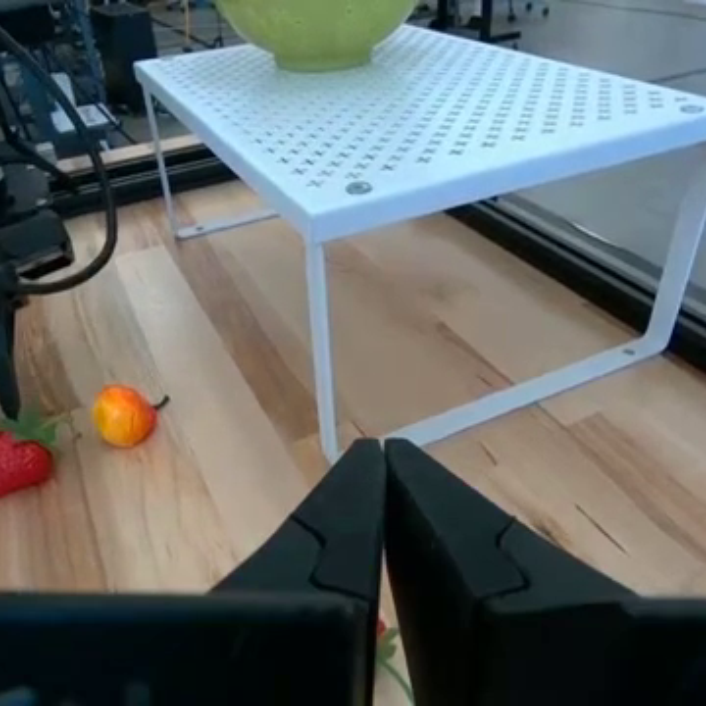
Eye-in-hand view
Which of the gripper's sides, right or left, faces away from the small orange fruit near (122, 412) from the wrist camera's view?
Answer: right
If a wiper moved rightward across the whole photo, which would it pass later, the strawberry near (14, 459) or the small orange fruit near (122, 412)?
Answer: the small orange fruit
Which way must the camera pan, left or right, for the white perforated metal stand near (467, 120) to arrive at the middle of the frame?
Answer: right
